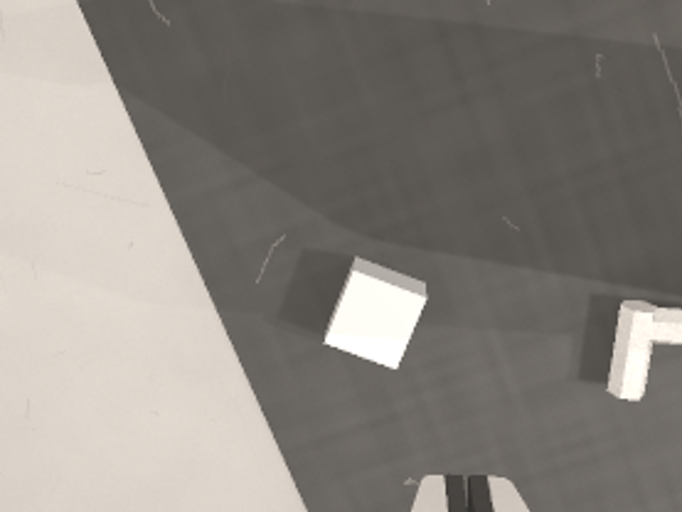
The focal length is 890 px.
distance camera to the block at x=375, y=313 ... 21cm
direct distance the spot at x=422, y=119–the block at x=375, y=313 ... 5cm
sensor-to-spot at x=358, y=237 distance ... 22cm
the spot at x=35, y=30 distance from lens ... 21cm
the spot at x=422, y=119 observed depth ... 21cm
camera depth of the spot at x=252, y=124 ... 21cm
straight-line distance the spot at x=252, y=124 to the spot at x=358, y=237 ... 4cm
